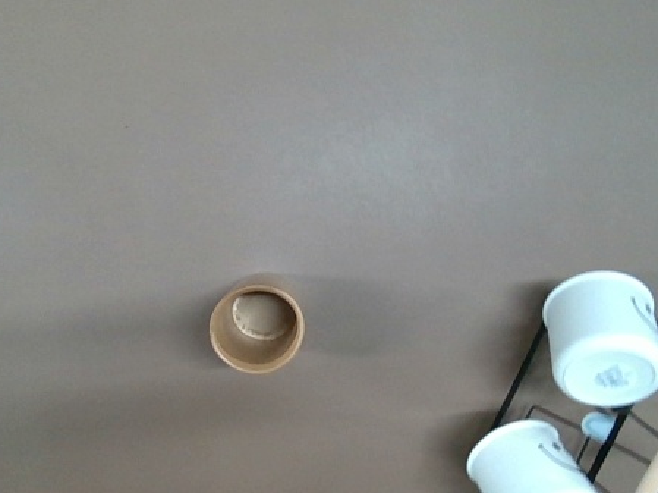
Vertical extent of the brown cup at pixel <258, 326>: 4.1 inches.
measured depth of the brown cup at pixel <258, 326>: 23.4 inches.
